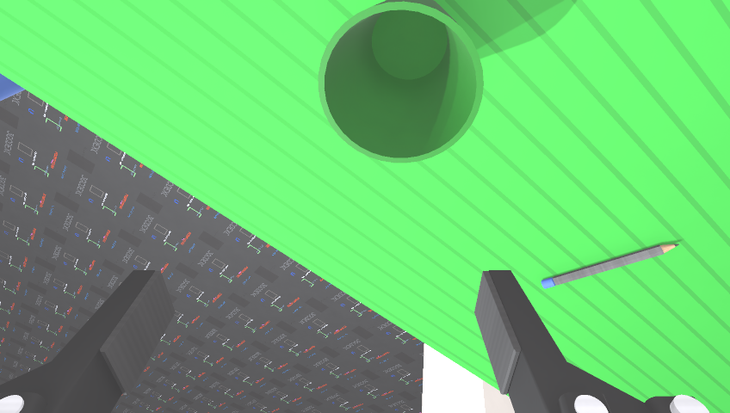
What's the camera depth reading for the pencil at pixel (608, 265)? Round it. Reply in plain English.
The range from the camera to the pencil at pixel (608, 265) is 32 cm.
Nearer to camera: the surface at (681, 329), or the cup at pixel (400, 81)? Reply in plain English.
Comparing the surface at (681, 329) and the cup at pixel (400, 81), the smaller distance from the camera belongs to the cup at pixel (400, 81).
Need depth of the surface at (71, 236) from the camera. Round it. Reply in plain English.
From where the picture was taken, the surface at (71, 236) is about 165 cm away.
